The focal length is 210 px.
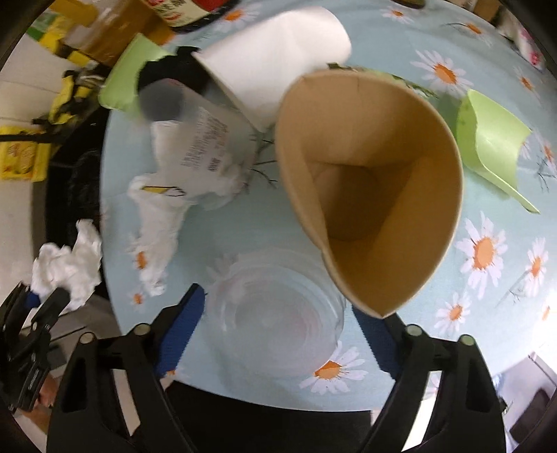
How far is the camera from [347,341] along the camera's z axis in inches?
5.53

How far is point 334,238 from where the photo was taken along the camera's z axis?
0.135m

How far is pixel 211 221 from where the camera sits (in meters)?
0.161

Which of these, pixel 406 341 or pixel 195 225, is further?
pixel 195 225

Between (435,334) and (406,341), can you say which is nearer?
(406,341)

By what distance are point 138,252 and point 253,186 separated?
14.2 centimetres

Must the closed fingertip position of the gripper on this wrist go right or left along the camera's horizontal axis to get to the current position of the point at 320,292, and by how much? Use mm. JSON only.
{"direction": "right", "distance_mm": 30}

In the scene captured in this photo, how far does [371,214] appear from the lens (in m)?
0.129

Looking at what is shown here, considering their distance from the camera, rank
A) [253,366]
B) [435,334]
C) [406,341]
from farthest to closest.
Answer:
[253,366]
[435,334]
[406,341]

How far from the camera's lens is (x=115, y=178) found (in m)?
0.193

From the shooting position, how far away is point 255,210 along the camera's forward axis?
15.2 cm

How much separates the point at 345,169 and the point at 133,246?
0.212 m

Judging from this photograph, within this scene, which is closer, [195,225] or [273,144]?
[273,144]

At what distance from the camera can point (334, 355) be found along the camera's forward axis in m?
0.144

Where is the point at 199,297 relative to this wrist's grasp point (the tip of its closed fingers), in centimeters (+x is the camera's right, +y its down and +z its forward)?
(-4.3, 0.0, -2.2)

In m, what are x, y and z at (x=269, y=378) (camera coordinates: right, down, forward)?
(-0.007, 0.133, 0.160)

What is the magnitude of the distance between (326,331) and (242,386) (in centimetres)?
11.0

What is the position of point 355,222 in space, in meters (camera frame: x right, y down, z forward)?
(0.051, -0.005, 0.133)

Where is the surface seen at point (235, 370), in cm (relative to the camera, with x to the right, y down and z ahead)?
(-3.9, 13.2, 16.8)

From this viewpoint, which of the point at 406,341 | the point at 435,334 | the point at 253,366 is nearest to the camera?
the point at 406,341

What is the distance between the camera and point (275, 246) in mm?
150

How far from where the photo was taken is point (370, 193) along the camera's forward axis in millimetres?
129

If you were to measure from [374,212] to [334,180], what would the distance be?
3.3 centimetres

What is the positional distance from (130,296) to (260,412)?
0.639 feet

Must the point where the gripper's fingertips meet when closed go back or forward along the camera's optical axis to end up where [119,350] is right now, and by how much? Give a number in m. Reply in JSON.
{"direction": "back", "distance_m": 0.074}

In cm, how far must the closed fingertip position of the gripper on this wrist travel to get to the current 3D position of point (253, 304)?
3.7

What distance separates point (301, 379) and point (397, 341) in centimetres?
12.8
